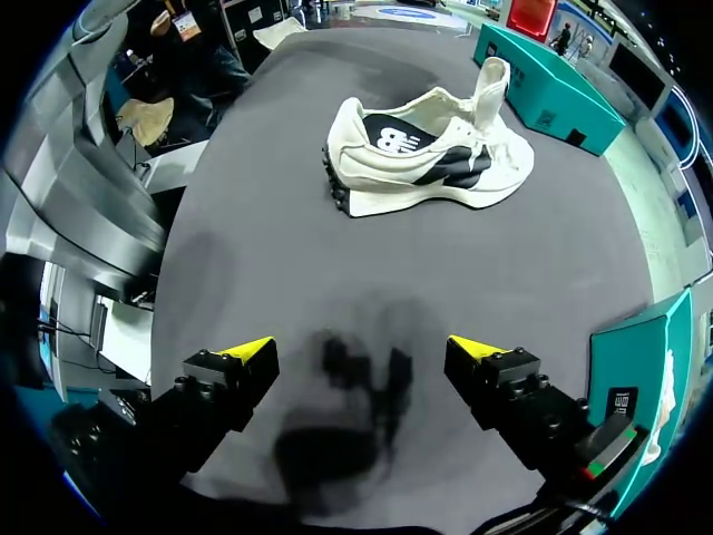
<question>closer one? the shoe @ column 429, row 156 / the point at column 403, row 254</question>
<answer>The shoe @ column 429, row 156.</answer>
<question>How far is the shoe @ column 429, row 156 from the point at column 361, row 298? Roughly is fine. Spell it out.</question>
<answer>One hundred fifty-two millimetres.</answer>
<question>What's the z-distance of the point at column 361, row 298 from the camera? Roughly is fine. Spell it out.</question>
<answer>Two hundred thirty-five millimetres.</answer>
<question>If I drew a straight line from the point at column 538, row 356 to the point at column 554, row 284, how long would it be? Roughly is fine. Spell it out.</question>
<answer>Ninety-six millimetres.</answer>
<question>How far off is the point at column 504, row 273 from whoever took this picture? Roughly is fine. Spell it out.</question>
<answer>Two hundred forty millimetres.</answer>
